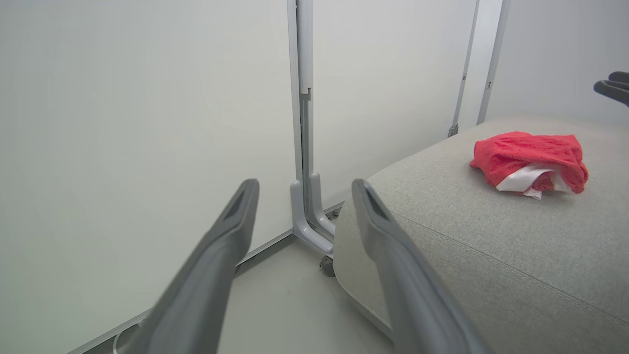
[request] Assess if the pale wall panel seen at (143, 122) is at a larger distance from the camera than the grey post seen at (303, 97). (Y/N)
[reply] N
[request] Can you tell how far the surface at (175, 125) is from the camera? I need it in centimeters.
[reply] about 46.9 cm
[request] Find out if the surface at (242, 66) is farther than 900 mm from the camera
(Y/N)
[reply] N
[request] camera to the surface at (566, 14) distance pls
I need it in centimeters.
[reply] about 87.1 cm
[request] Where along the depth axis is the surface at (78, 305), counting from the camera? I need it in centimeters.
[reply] about 44.3 cm
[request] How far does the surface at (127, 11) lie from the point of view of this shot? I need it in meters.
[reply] about 0.367 m
